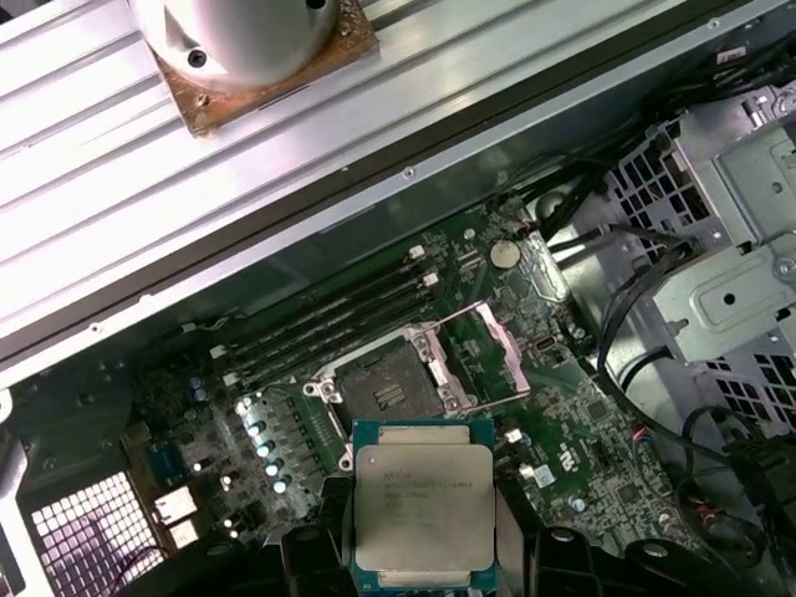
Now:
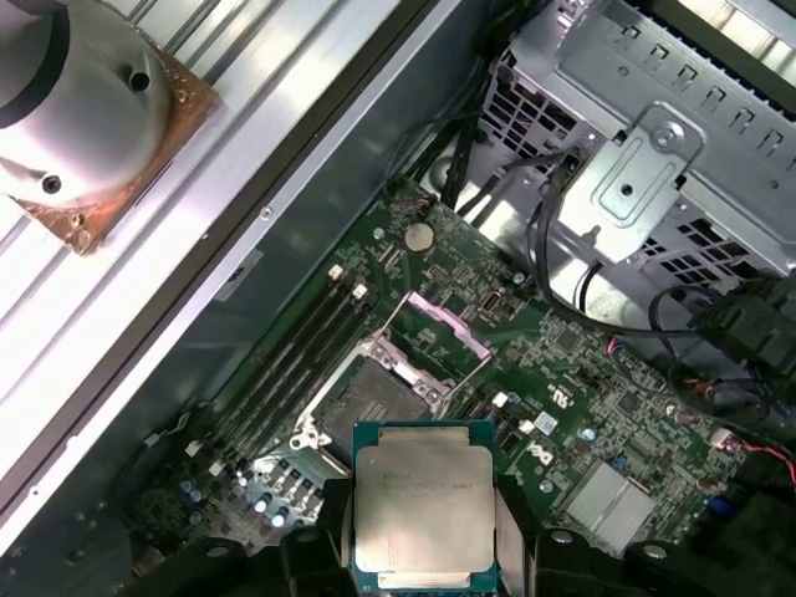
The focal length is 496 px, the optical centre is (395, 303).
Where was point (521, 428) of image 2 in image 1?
[521, 470]
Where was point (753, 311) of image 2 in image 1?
[795, 464]
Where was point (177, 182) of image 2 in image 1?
[304, 105]
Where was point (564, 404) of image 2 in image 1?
[567, 467]
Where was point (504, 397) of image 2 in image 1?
[518, 435]
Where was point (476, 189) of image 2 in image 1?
[575, 234]
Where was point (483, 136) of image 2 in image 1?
[603, 188]
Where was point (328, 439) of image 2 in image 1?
[340, 399]
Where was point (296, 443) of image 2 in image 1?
[309, 389]
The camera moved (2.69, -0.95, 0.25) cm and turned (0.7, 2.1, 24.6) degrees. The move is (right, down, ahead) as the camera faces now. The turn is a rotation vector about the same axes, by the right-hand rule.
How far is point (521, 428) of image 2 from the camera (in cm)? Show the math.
Match in image 1: (521, 470)
Lens distortion: small
Without the rotation = (521, 470) rotated by (-0.7, -2.1, -24.6) degrees = (561, 411)
Shift in x = 561 - 521 = 40 px
Pixels from centre = 561 - 395 = 166 px
Depth = (focal length * move right - pixels from centre * move ahead) / shift = (496 * 2.69 - 166 * 0.25) / 40 = (1334.24 - 41.5) / 40 = 1292.74 / 40 = 32.3 cm
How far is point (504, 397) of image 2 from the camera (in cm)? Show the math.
Match in image 1: (518, 435)
Lens distortion: small
Without the rotation = (518, 435) rotated by (-0.7, -2.1, -24.6) degrees = (544, 381)
Shift in x = 544 - 504 = 40 px
Pixels from centre = 544 - 395 = 149 px
Depth = (focal length * move right - pixels from centre * move ahead) / shift = (496 * 2.69 - 149 * 0.25) / 40 = (1334.24 - 37.25) / 40 = 1296.99 / 40 = 32.4 cm
